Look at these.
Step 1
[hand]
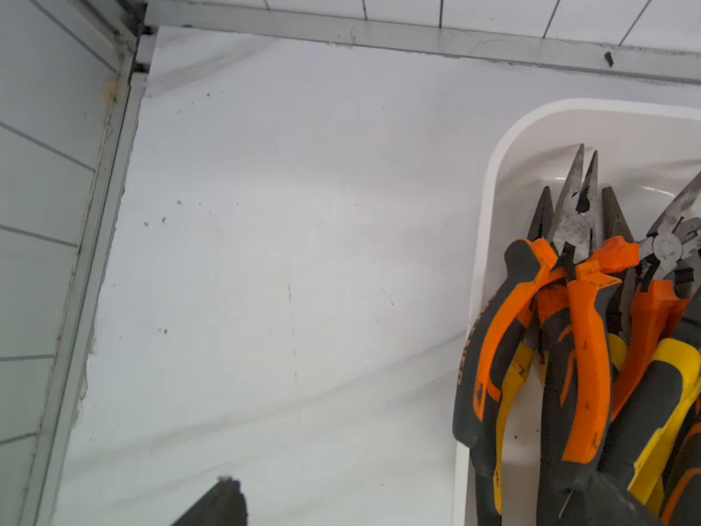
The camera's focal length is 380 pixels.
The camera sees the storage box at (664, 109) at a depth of seven inches.
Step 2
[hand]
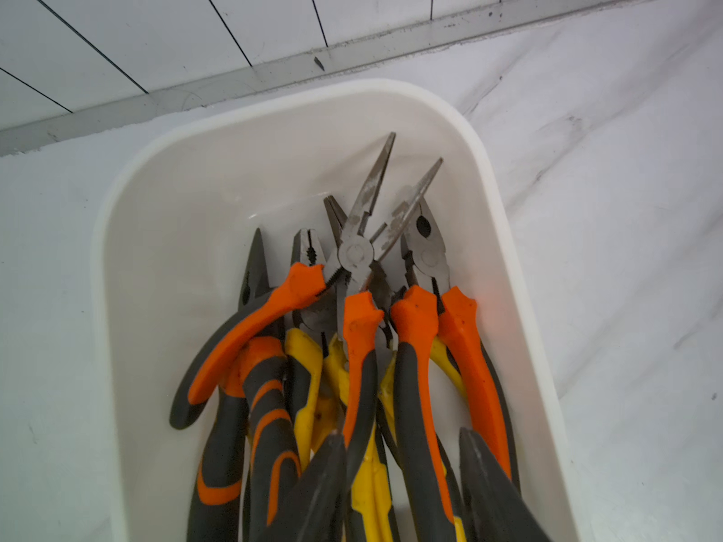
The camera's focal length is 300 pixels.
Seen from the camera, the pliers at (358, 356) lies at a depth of five inches.
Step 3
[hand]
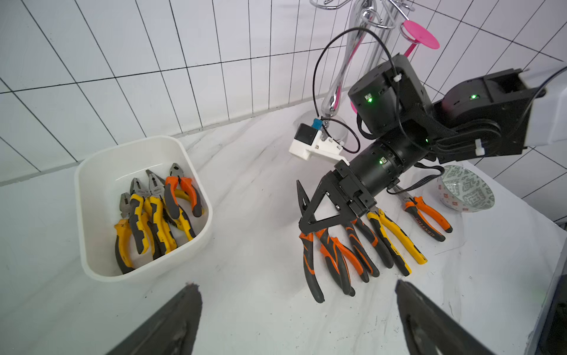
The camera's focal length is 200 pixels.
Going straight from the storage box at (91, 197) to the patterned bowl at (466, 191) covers thirty-one inches.
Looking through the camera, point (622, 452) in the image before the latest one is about six inches away.
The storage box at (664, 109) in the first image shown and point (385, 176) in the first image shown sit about six inches from each other.
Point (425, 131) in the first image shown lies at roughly ten inches from the camera.
